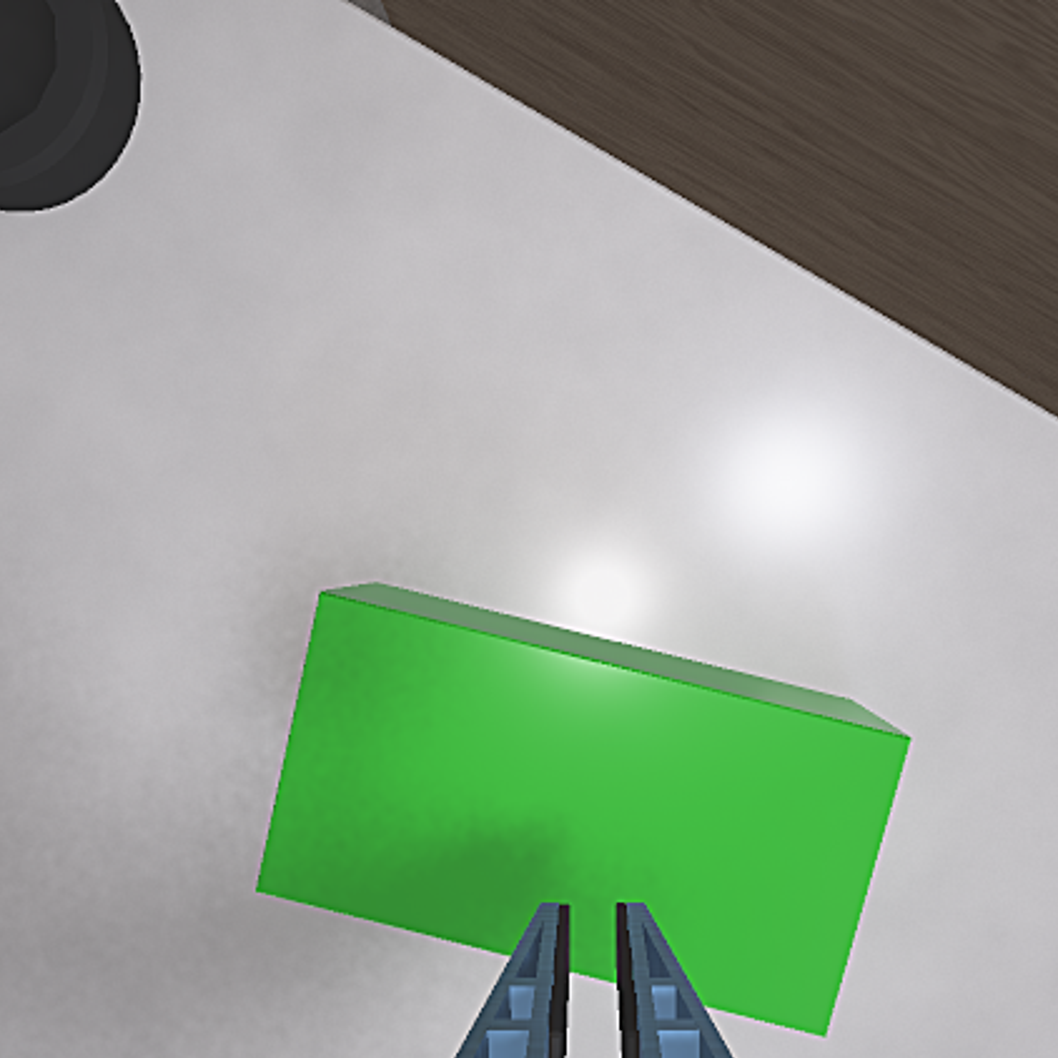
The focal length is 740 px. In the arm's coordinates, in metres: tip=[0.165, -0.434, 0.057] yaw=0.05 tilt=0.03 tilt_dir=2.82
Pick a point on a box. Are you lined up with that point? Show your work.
Box: pixel (580, 798)
Where the gripper would land: (598, 804)
Offset right in the image ≈ -0.005 m
Offset up in the image ≈ 0.001 m
Image right, in the arm's axes = (cos(yaw), sin(yaw)) = (cos(0.05), sin(0.05)) = (0.999, 0.050)
Image up, in the arm's axes = (-sin(yaw), cos(yaw)) = (-0.050, 0.999)
Move = offset right × image right + offset up × image up = -0.005 × (0.999, 0.050) + 0.001 × (-0.050, 0.999) = (-0.005, 0.001) m
Target = tip + move = (0.165, -0.434) + (-0.005, 0.001) = (0.160, -0.433) m
Length of the move = √((-0.005)² + 0.001²) = 0.005 m
Lined up (within 0.02 m)? 0.005 < 0.02, so yes
